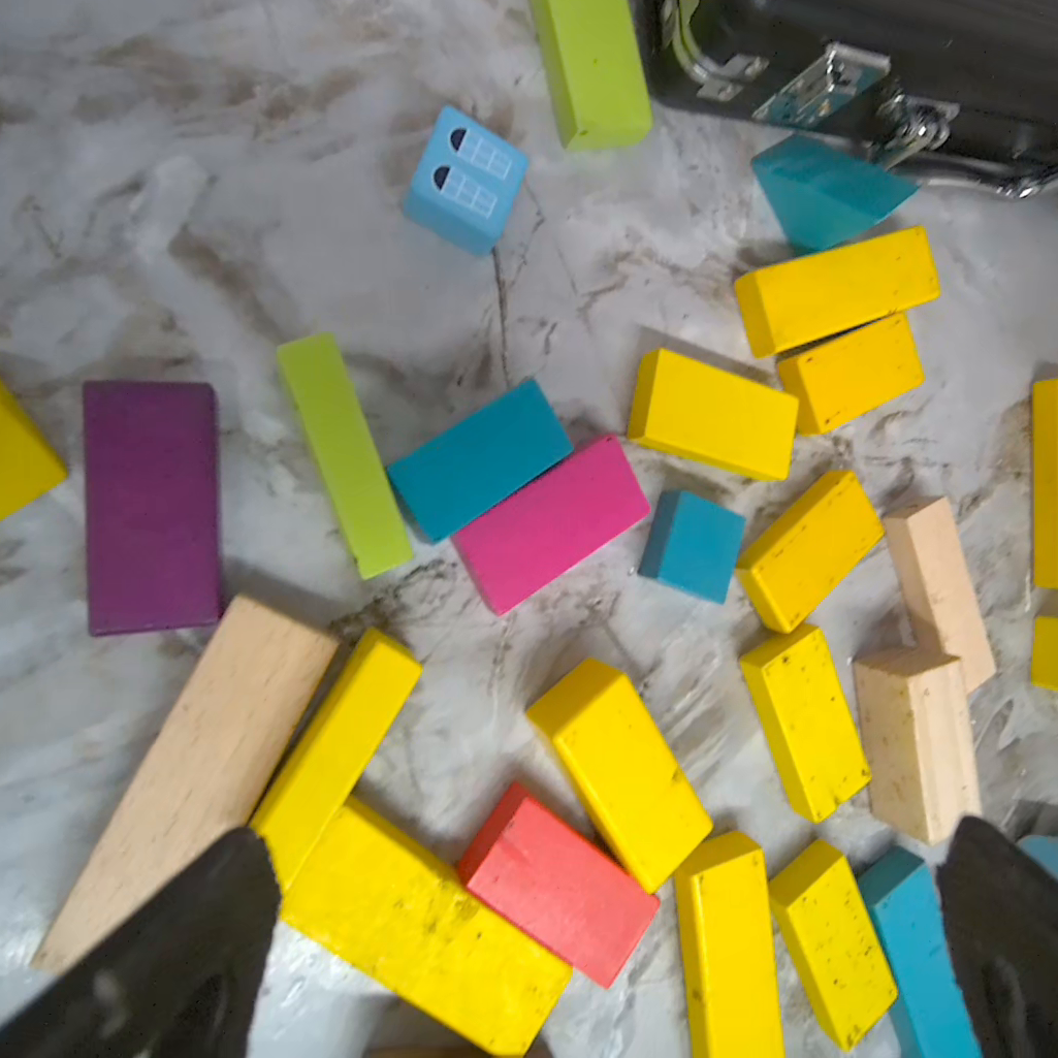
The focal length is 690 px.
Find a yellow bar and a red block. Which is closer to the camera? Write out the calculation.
Yellow bar: at (794, 565), depth ≈ 25.4 cm
Red block: at (539, 874), depth ≈ 21.1 cm
Comparison: 21.1 < 25.4
Answer: red block
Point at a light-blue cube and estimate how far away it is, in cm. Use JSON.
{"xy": [463, 183], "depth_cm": 20.6}
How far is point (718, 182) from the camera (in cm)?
26.6
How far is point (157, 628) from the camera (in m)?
0.175
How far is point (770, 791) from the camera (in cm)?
26.2
